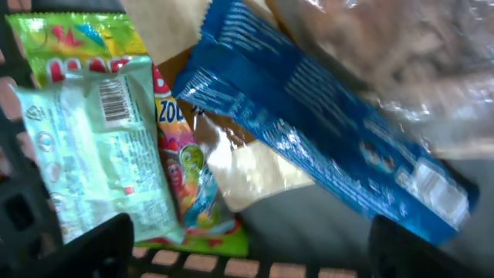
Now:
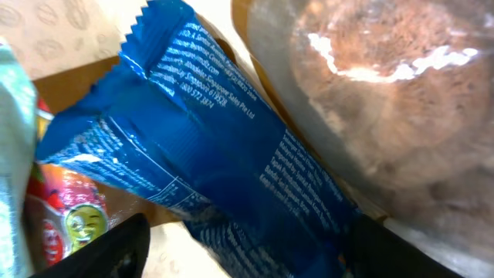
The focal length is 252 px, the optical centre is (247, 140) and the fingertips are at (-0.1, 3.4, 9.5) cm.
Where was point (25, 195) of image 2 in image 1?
[158, 148]
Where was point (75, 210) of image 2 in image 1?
[185, 148]
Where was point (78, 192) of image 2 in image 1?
[185, 138]
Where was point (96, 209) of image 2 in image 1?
[196, 147]
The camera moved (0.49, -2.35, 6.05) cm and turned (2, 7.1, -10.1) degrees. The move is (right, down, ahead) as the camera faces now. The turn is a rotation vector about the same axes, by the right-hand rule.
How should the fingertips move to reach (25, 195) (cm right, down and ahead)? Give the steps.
In image 1: (158, 148)
Lens distortion: small
With the camera's turn undone = (158, 148) rotated by (-2, -7.1, 10.1) degrees = (120, 138)
Parallax in x = 120 - 25 = 95 px
Pixels from centre = 120 - 247 = -127 px
Depth = (focal length × move right - pixels from centre × move ahead) / parallax = (252 × 0.49 - (-127) × 6.05) / 95 = (123.48 - (-768.35)) / 95 = 891.83 / 95 = 9.4 cm
Right of the camera = (x - centre x) × depth / focal length = (25 - 247) × 9.4 / 252 = -8.3 cm
Down from the camera = (y - centre y) × depth / focal length = (195 - 140) × 9.4 / 252 = 2.1 cm
Offset = (right, down, depth) - fingertips = (-8.3, 2.1, 9.4) - (-0.1, 3.4, 9.5) = (-8.2, -1.3, -0.1) cm
Between the fingers? no
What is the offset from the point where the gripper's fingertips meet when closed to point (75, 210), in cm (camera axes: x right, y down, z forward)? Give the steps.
In image 1: (185, 148)
Lens distortion: small
With the camera's turn undone = (185, 148) rotated by (-2, -7.1, 10.1) degrees = (149, 143)
Parallax in x = 149 - 75 = 74 px
Pixels from centre = 149 - 247 = -98 px
Depth = (focal length × move right - pixels from centre × move ahead) / parallax = (252 × 0.49 - (-98) × 6.05) / 74 = (123.48 - (-592.9)) / 74 = 716.38 / 74 = 9.7 cm
Right of the camera = (x - centre x) × depth / focal length = (75 - 247) × 9.7 / 252 = -6.6 cm
Down from the camera = (y - centre y) × depth / focal length = (210 - 140) × 9.7 / 252 = 2.7 cm
Offset = (right, down, depth) - fingertips = (-6.6, 2.7, 9.7) - (-0.1, 3.4, 9.5) = (-6.5, -0.7, 0.2) cm
Between the fingers? no
